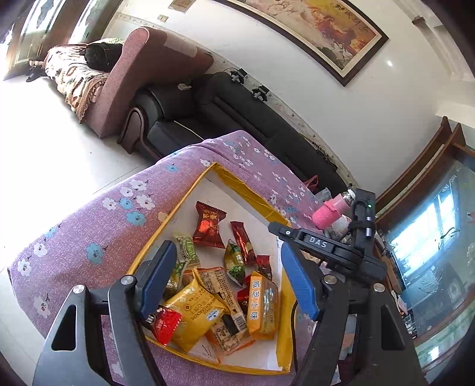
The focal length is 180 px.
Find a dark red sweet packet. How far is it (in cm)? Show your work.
Position in the image: (209, 226)
Edges: (208, 247), (212, 206)
Size in pixels = √((212 − 208)² + (247 − 206)²) = 41 px
Actual size ≈ 6.2 cm
Distance from the camera = focal length × actual size / size in pixels = 180 × 6.2 / 41 = 27.2 cm
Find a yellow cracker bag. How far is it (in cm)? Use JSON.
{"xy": [193, 315], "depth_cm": 14.7}
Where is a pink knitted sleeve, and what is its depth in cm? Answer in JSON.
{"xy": [328, 212], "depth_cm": 59.3}
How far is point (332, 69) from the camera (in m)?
1.254
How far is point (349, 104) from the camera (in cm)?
136.6
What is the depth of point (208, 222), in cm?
25.4
